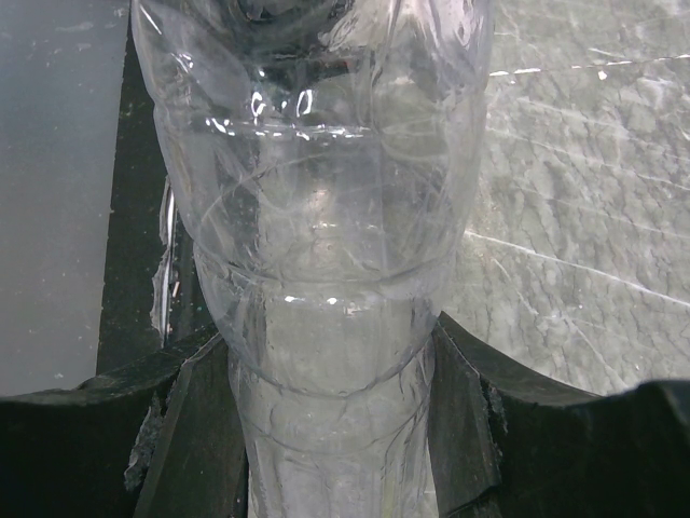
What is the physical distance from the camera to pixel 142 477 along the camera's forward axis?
2.64 inches

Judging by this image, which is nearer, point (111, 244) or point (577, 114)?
point (577, 114)

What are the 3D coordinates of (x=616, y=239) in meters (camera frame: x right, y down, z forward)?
(0.173, -0.012, 0.276)

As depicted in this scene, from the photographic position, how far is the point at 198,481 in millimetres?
89

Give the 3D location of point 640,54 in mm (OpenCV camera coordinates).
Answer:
(204, -144, 297)

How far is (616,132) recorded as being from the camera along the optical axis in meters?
0.29

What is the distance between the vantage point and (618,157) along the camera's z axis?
286 millimetres

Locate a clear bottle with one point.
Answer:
[323,216]

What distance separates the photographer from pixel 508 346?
0.896 ft

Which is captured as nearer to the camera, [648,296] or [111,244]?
[648,296]

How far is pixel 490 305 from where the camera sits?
280 mm

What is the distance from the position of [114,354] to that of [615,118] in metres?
0.39

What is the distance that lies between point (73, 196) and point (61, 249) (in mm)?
44

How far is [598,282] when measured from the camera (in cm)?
27.3

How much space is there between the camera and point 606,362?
0.26 metres

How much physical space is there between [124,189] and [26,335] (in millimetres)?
133

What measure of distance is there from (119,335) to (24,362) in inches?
3.17

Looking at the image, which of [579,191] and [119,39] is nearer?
[579,191]
